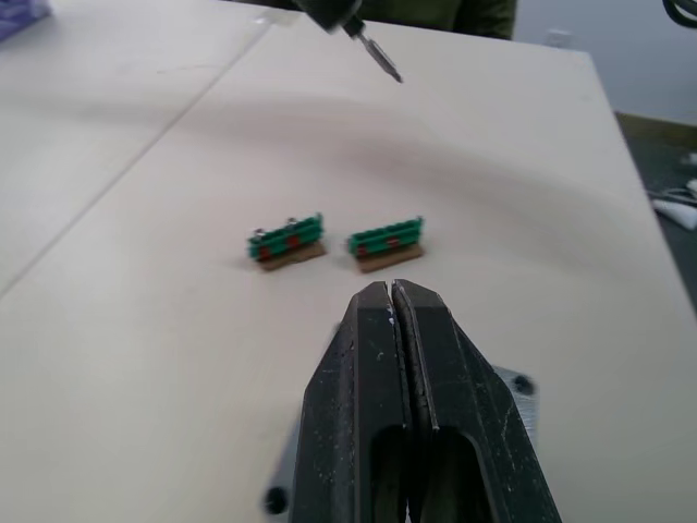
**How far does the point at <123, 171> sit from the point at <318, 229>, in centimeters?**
17.1

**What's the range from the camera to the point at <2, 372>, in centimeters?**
20.9

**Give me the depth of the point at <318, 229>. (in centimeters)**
26.6

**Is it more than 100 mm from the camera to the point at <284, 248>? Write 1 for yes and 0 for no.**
1

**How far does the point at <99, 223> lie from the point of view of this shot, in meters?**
0.284

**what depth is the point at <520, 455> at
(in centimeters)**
5.7

